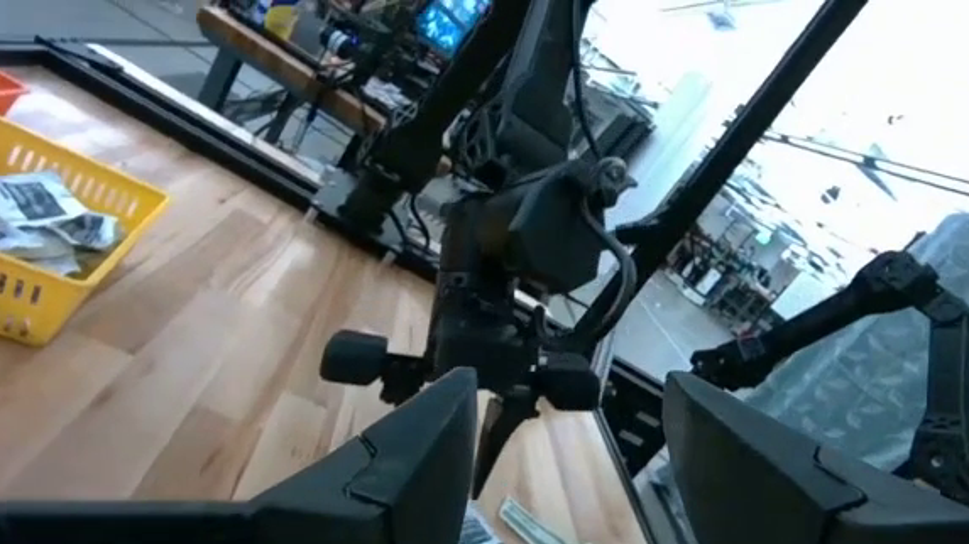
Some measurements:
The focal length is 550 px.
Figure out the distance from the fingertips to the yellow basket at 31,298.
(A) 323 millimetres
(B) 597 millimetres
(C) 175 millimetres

(A)

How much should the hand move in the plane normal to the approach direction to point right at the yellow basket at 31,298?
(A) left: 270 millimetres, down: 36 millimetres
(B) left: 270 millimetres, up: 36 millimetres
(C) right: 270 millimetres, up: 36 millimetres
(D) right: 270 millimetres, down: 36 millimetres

(A)

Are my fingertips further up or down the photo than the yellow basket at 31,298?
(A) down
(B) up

(A)

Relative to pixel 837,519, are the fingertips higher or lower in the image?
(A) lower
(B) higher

(B)

